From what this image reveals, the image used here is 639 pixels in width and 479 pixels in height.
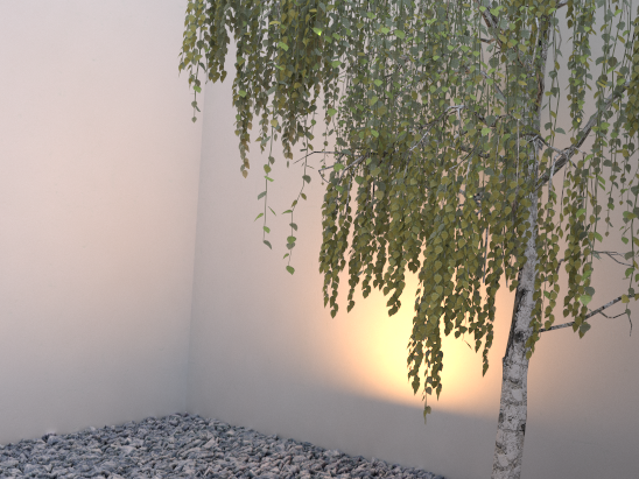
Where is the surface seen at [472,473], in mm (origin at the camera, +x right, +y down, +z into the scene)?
(683, 1022, 4182)

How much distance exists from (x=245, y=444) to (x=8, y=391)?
1080 mm

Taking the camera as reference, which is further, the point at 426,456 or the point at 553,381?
the point at 426,456

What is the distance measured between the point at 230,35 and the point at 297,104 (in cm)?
233

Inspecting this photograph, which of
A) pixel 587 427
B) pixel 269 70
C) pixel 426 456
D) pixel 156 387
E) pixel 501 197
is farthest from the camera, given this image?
pixel 156 387

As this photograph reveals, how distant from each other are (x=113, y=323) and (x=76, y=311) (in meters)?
0.22

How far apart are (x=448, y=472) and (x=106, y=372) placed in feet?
6.01

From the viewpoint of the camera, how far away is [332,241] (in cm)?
286

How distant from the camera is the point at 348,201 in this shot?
9.14ft

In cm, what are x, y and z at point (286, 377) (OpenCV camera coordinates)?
(-14, 69, 495)

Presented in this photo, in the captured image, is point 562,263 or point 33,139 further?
point 33,139

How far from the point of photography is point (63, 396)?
491 cm

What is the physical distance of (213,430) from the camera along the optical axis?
201 inches

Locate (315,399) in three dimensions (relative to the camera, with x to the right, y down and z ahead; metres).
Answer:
(0.00, 0.78, 4.82)

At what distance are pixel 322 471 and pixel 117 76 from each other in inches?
84.9

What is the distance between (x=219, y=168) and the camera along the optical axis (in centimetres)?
530

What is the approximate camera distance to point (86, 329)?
16.3ft

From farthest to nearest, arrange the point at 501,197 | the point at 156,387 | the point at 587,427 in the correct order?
the point at 156,387, the point at 587,427, the point at 501,197

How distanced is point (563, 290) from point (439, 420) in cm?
85

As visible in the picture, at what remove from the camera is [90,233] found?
4952mm

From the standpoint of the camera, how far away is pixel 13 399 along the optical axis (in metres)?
4.72

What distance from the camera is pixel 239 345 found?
518 centimetres
